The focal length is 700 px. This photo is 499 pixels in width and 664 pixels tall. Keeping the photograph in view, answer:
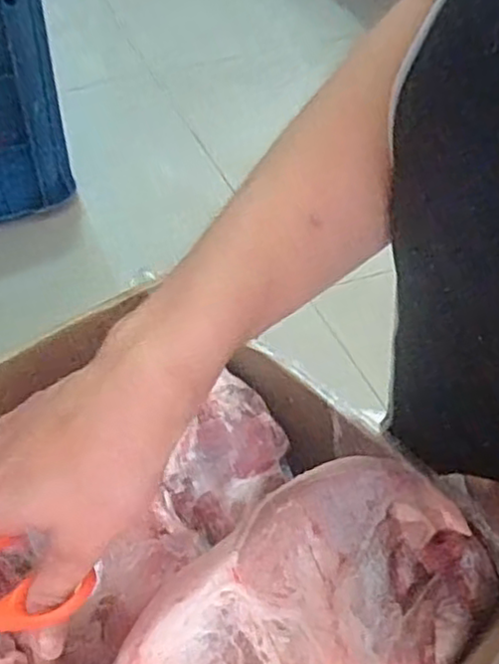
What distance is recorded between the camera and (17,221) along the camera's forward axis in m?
0.953

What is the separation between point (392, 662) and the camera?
38.1 cm

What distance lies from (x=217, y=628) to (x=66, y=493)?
11.0 centimetres

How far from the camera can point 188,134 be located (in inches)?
52.39

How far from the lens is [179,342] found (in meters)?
0.323

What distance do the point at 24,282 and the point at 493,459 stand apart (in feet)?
1.996

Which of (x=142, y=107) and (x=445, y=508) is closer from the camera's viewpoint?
(x=445, y=508)

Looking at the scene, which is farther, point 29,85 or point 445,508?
point 29,85

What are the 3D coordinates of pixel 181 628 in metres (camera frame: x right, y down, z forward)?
(-0.035, 0.152, 0.340)

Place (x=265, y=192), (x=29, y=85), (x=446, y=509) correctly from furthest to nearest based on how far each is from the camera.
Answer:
(x=29, y=85)
(x=446, y=509)
(x=265, y=192)

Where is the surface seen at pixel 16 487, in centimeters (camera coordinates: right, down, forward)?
(-11.0, 7.3, 31.5)

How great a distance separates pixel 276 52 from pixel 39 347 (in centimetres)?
100.4

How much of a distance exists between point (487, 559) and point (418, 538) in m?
0.048

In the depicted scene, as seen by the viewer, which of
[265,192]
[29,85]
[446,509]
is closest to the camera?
[265,192]

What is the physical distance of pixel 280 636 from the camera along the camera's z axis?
35.6cm

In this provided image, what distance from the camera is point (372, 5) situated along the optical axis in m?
1.517

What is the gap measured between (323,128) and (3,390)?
0.341 meters

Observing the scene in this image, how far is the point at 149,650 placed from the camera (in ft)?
1.091

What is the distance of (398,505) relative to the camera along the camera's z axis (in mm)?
423

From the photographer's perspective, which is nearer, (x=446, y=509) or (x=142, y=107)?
(x=446, y=509)

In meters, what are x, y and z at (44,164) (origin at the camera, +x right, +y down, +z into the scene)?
(-0.269, -0.214, 0.935)

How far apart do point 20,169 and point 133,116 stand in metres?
0.382

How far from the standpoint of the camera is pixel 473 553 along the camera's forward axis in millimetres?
432
